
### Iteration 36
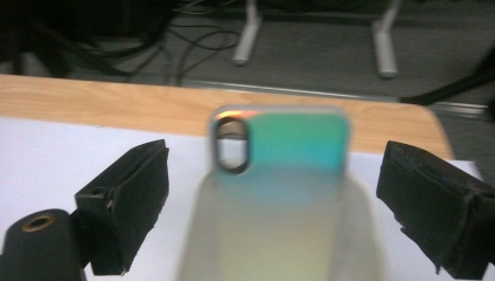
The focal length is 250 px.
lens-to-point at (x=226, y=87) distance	1.268 m
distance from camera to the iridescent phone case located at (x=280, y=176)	0.138 m

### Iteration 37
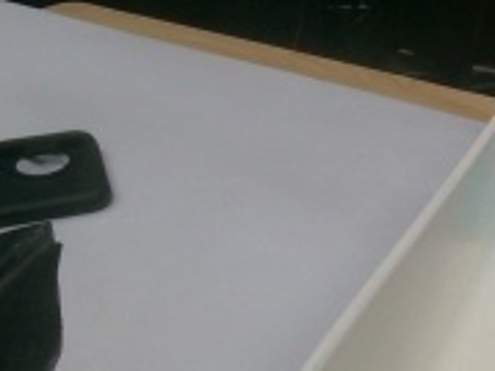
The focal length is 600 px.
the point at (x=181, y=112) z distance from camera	0.426 m
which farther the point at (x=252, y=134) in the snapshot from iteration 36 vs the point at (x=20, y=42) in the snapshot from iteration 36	The point at (x=20, y=42) in the snapshot from iteration 36

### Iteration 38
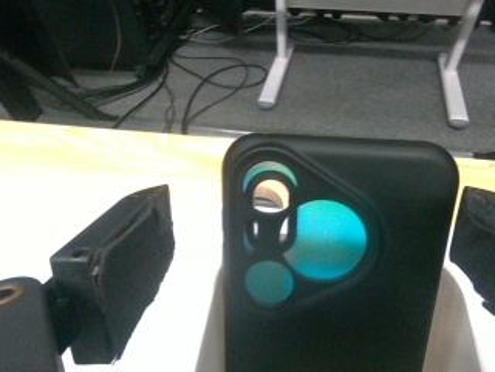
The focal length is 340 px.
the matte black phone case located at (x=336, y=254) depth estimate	0.106 m
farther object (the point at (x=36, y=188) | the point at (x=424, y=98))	The point at (x=424, y=98)
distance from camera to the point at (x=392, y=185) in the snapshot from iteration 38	0.104 m
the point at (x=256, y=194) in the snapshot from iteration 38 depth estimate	0.114 m
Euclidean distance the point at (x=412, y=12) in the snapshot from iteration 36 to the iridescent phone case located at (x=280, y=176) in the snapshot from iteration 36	1.967 m
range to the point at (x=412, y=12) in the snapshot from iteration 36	1.591 m
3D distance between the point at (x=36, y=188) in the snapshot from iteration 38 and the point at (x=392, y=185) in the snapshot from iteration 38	0.307 m
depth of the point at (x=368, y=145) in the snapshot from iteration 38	0.104 m
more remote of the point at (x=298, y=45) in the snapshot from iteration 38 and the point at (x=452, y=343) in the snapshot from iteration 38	The point at (x=298, y=45) in the snapshot from iteration 38
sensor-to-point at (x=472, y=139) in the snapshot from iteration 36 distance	1.036 m
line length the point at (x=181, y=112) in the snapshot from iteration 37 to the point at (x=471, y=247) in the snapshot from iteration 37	0.251 m
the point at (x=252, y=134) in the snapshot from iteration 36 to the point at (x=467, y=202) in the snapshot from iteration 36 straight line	0.086 m
